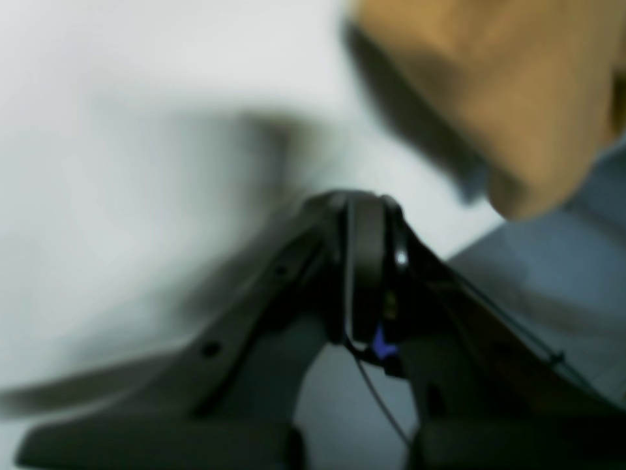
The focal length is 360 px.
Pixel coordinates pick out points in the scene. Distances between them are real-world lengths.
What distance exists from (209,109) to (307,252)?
0.170 feet

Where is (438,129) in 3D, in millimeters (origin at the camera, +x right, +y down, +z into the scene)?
(55, -46, 148)

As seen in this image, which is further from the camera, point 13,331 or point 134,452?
point 13,331

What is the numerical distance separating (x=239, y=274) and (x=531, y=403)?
4.71 inches

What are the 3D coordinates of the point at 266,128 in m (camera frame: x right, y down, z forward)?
(-0.015, -0.034, 0.119)

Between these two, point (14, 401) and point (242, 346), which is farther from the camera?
point (14, 401)

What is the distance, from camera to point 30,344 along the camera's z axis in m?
0.130

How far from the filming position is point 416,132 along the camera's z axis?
14.4cm

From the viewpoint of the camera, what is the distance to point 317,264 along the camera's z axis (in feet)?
0.298

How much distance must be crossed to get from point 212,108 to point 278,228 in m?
0.052

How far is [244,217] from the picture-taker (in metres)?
0.136

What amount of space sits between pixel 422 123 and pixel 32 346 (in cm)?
16.3

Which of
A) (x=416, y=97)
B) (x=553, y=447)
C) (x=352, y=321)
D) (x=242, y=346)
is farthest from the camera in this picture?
(x=416, y=97)

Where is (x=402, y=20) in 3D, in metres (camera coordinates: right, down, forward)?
(0.026, -0.061, 0.099)

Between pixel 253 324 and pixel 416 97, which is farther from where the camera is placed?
pixel 416 97

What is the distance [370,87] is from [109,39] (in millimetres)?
77

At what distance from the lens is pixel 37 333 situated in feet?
0.422

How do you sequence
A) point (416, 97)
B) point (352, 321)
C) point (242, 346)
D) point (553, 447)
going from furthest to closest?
point (416, 97) → point (352, 321) → point (242, 346) → point (553, 447)

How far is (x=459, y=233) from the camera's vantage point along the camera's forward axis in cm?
20.2

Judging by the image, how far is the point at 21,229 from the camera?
107mm

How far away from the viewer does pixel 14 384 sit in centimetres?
13.7

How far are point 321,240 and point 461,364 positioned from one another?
0.048m

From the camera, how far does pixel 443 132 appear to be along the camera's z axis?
0.150 m
